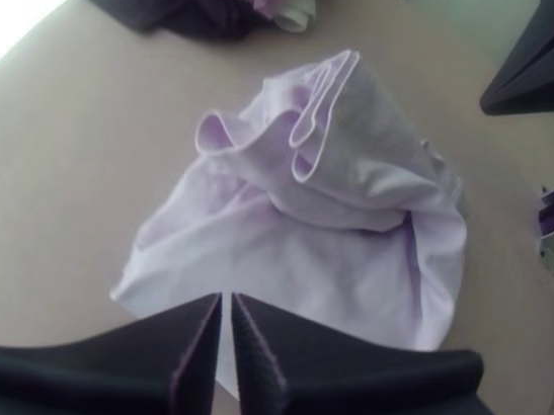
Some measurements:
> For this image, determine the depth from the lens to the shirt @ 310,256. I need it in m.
0.192
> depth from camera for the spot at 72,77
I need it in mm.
276
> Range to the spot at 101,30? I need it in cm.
30.4
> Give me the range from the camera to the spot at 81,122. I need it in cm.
26.3
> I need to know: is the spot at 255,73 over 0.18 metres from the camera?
Yes
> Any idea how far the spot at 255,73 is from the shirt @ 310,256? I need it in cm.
20.8
